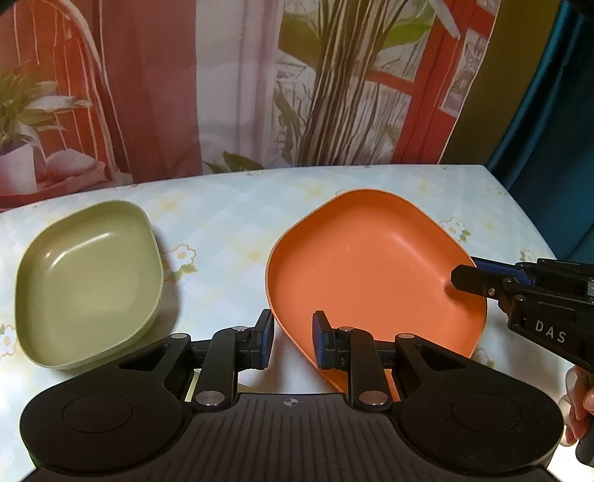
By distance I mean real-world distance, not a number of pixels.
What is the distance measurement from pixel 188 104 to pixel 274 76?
10.9 cm

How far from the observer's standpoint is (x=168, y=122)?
0.301 metres

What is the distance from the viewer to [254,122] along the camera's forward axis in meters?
0.328

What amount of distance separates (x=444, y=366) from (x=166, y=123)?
36.7 cm

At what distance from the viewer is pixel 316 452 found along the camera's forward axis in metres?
0.043

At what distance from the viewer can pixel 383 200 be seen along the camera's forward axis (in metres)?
0.210

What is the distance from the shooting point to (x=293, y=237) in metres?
0.183

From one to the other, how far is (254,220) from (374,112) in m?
0.227

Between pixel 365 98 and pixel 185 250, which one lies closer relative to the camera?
pixel 185 250

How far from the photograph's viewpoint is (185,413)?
0.055 m

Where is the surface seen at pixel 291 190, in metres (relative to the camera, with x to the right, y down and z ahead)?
(0.000, -0.066, 0.299)

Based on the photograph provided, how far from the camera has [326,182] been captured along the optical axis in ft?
1.031

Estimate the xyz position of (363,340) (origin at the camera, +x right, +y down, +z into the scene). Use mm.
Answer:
(26, 33, 95)

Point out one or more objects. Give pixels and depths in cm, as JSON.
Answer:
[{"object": "green bowl", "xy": [89, 278], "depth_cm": 19.4}, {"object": "orange plate", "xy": [371, 274], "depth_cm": 20.0}]

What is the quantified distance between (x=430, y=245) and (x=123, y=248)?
25.8 cm

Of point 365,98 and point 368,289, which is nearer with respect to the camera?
point 368,289

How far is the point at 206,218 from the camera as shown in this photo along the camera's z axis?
259 millimetres

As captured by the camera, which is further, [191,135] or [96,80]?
[191,135]
